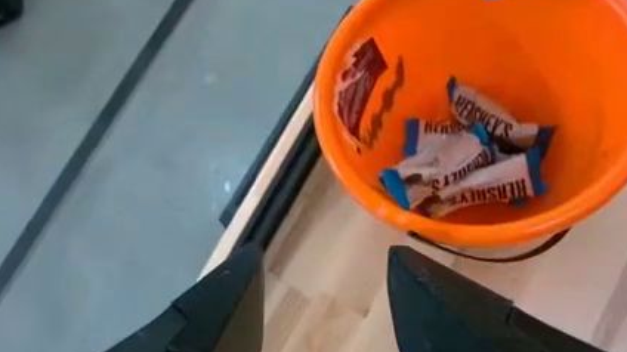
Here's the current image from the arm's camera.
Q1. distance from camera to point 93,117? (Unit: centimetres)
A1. The camera is 160.2 centimetres from point 93,117.

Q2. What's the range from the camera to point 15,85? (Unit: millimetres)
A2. Maybe 1767 millimetres.

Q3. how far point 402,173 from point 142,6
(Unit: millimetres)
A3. Around 1638 millimetres, point to point.

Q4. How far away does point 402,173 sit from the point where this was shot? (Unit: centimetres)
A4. It's about 33.5 centimetres away.

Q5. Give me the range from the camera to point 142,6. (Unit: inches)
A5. Estimated at 66.7 inches.

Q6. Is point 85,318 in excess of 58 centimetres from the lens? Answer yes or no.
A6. Yes

